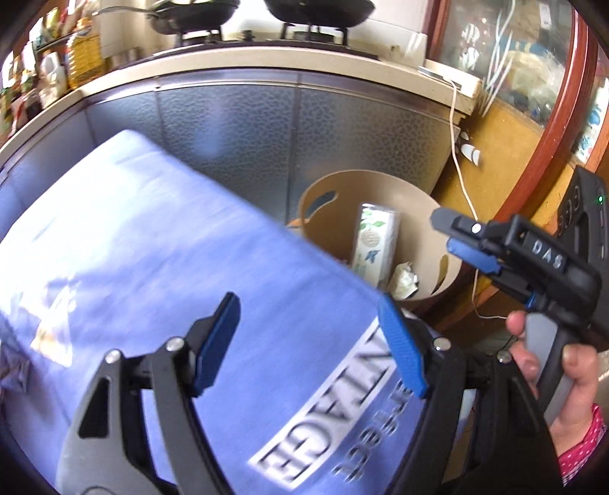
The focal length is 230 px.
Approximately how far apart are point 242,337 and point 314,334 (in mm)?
50

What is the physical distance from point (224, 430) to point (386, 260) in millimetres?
278

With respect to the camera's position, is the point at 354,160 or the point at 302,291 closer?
the point at 302,291

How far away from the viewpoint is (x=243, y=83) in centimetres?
40.5

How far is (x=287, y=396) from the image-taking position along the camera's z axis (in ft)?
0.43

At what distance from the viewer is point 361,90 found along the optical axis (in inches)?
15.33

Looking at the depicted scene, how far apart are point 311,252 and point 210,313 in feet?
0.30

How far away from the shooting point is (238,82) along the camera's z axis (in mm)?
405

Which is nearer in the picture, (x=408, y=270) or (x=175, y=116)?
(x=408, y=270)

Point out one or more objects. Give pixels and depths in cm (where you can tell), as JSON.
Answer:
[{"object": "beige trash bin", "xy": [415, 213], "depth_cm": 32.9}, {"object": "crumpled wrapper", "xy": [405, 280]}, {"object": "white cable", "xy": [459, 172]}]

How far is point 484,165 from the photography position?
36.0cm

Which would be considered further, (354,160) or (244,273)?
(354,160)

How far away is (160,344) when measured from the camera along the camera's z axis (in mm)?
131

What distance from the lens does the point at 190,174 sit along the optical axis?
233mm

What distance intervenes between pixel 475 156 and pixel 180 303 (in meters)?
0.55

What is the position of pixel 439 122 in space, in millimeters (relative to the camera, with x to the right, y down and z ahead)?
(281, -256, 398)

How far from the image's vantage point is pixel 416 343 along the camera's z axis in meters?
0.07

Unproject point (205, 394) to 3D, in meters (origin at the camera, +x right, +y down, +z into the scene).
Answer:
(-0.067, 0.101, 0.120)
